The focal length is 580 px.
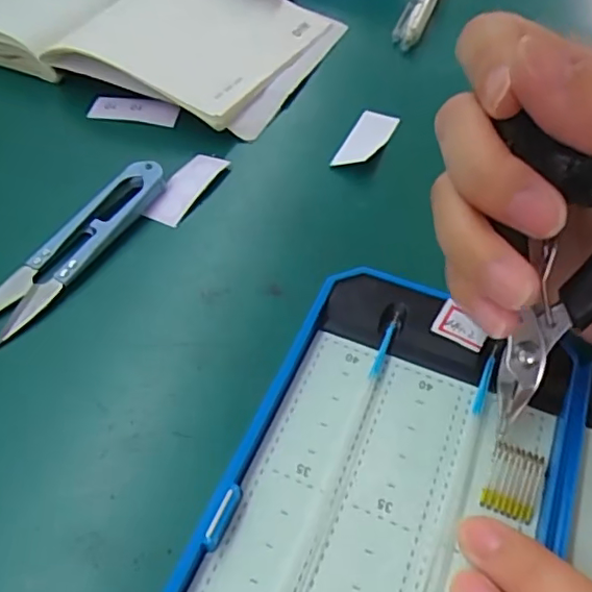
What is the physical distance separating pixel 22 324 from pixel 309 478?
11.9cm

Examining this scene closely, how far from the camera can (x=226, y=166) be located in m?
0.272

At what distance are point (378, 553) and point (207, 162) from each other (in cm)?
18.6

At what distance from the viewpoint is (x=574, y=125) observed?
140 mm

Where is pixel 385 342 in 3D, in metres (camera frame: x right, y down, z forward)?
(0.031, 0.016, 0.204)

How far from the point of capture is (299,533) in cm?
16.5

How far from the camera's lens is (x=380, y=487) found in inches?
6.86

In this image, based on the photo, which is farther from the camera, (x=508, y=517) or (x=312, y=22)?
(x=312, y=22)

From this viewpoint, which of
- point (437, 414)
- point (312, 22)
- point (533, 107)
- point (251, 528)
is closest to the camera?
point (533, 107)

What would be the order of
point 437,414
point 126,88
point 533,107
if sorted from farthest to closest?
point 126,88, point 437,414, point 533,107

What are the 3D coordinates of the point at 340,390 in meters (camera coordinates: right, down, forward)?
(0.015, 0.031, 0.194)

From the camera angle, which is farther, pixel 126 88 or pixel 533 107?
pixel 126 88

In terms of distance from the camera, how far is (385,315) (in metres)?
0.208

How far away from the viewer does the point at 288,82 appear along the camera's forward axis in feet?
1.016

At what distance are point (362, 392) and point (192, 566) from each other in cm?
7.5

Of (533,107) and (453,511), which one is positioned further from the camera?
(453,511)

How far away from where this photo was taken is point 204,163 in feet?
0.895

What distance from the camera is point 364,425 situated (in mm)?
186

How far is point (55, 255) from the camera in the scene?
9.15 inches

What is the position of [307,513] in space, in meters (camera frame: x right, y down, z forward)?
(0.003, 0.063, 0.169)

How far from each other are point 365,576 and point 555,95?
0.428 feet

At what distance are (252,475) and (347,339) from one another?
0.058m

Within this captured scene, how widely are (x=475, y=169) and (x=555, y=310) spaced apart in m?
0.049
